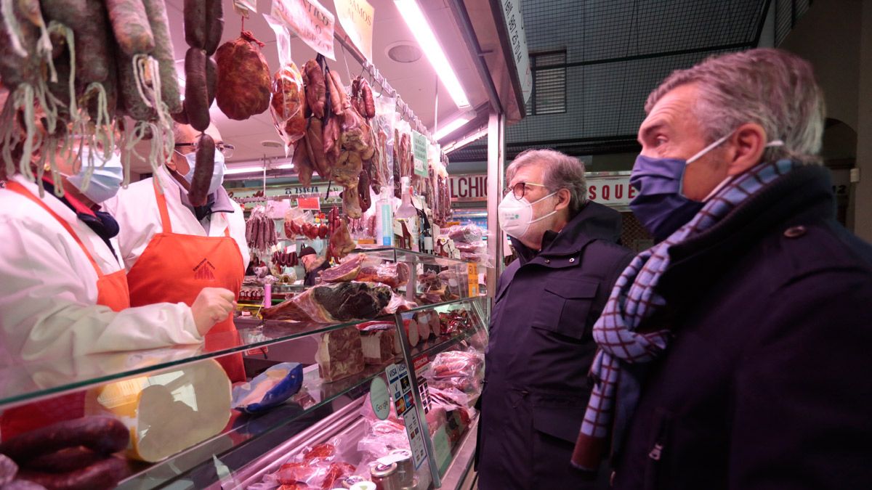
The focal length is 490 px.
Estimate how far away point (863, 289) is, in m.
0.498
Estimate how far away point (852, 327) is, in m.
0.493
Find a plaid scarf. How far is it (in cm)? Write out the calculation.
Position in the image: (640, 308)
Edge pixels: (572, 463), (758, 165)
Apparent size = sqrt((758 - 572)^2 + (463 - 165)^2) = 351 px
Physical size ≈ 50.9 cm
Depth = focal length * physical size / apparent size = 490 * 50.9 / 351 = 71.1 cm
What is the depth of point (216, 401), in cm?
74.4
